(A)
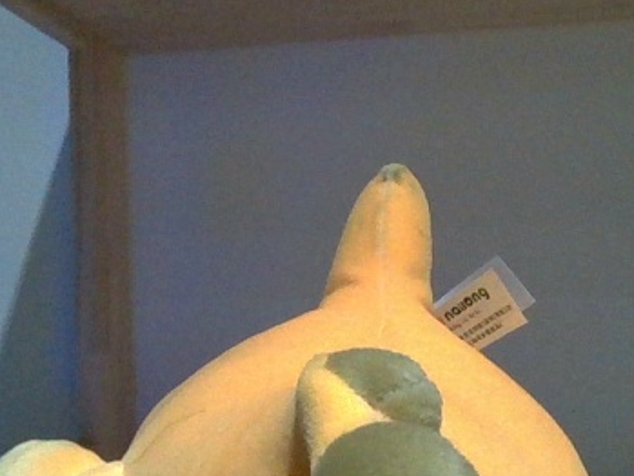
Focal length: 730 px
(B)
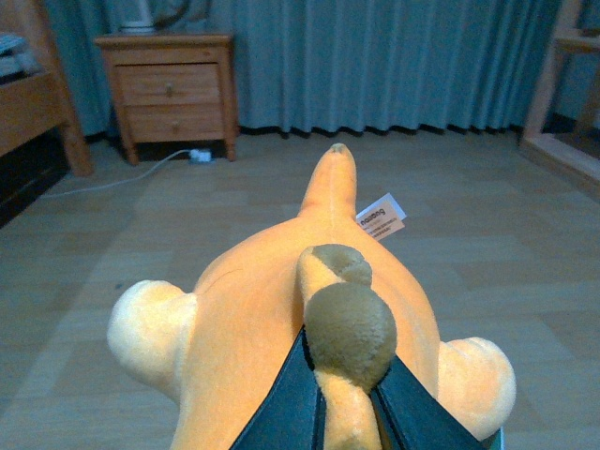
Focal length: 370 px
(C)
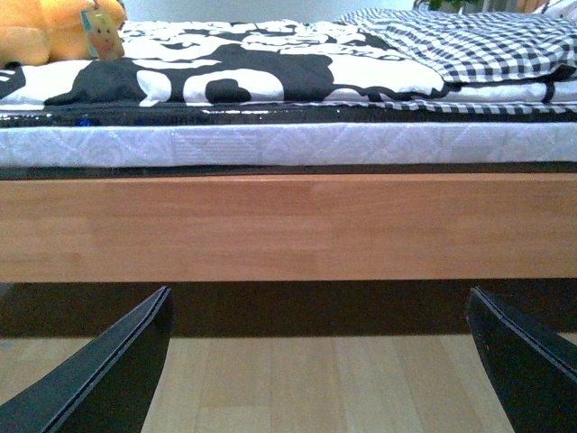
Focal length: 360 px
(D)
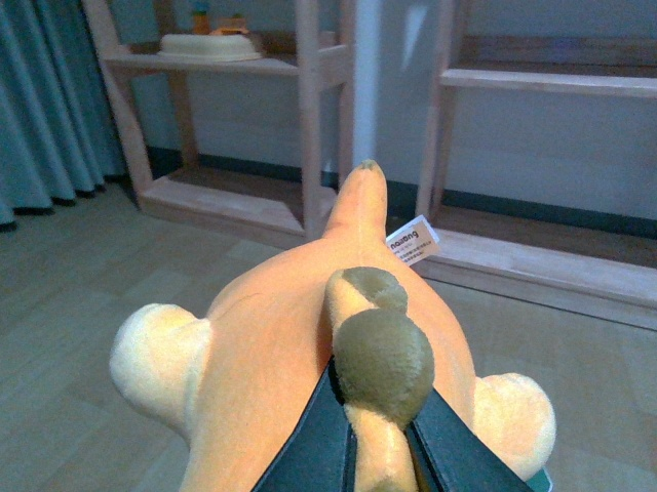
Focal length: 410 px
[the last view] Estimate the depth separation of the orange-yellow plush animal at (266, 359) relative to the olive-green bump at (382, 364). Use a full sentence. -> The additional distance from the camera to the orange-yellow plush animal at (266, 359), beyond the olive-green bump at (382, 364), is 3.7 cm.
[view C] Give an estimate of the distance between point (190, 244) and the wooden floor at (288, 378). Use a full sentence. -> Going straight from point (190, 244) to the wooden floor at (288, 378) covers 35.0 cm.
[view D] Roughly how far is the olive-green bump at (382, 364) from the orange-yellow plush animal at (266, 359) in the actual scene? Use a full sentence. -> Measured point to point, the olive-green bump at (382, 364) and the orange-yellow plush animal at (266, 359) are 4.5 cm apart.
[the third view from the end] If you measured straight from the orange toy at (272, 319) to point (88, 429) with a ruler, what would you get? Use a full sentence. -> From the orange toy at (272, 319) to point (88, 429) it is 71.3 cm.
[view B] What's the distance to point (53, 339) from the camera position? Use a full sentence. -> Point (53, 339) has a depth from the camera of 78.9 cm.
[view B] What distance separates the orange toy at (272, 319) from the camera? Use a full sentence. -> The orange toy at (272, 319) lies at roughly 9.7 cm from the camera.
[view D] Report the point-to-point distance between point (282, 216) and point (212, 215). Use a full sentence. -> The Euclidean distance from point (282, 216) to point (212, 215) measures 21.6 cm.
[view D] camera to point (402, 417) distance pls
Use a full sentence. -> Point (402, 417) lies at roughly 7.0 cm from the camera.
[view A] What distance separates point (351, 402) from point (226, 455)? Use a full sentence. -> The direct distance between point (351, 402) and point (226, 455) works out to 3.5 cm.
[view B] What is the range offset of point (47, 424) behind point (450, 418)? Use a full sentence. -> The depth of point (47, 424) exceeds that of point (450, 418) by 57.5 cm.
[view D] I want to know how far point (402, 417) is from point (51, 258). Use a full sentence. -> The real-world distance between point (402, 417) and point (51, 258) is approximately 129.3 cm.
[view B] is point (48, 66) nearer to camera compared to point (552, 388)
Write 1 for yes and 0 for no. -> 0
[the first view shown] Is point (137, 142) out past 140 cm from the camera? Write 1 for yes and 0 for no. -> 0
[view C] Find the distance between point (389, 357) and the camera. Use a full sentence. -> Point (389, 357) sits 71.9 cm from the camera.
